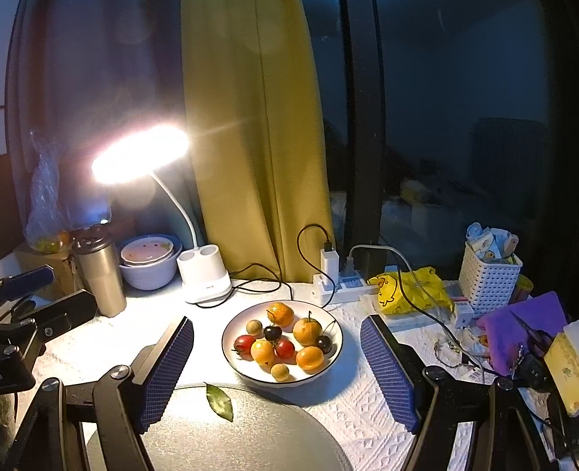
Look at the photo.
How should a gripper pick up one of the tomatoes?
Gently, with a light grip
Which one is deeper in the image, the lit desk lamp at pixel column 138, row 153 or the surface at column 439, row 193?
the surface at column 439, row 193
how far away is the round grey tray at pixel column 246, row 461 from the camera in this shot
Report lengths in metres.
0.21 meters
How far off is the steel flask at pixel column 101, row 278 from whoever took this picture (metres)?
0.39 meters
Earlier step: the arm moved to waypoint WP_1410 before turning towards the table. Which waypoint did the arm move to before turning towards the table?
The arm moved to waypoint WP_1410.
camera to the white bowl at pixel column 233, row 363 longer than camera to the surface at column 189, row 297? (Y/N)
N
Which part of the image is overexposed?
The glowing head of the desk lamp is blown out to white.
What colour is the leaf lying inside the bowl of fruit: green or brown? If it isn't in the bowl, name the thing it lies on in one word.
Tray
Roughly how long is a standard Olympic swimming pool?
An Olympic swimming pool is 50 metres long.
